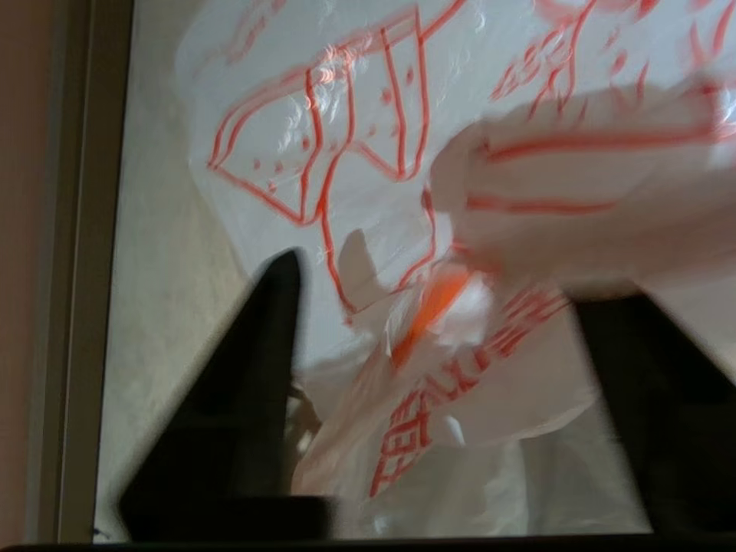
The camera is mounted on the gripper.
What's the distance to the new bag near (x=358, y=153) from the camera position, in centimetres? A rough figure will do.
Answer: Approximately 27 cm
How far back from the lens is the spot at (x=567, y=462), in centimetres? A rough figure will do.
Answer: Approximately 23 cm
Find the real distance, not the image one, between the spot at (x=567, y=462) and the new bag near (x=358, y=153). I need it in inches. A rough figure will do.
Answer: Approximately 7 in
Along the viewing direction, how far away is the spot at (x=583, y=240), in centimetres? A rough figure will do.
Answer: Approximately 22 cm
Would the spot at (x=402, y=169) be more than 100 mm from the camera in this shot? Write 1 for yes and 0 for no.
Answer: 1
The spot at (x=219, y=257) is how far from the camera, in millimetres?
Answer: Approximately 308 mm
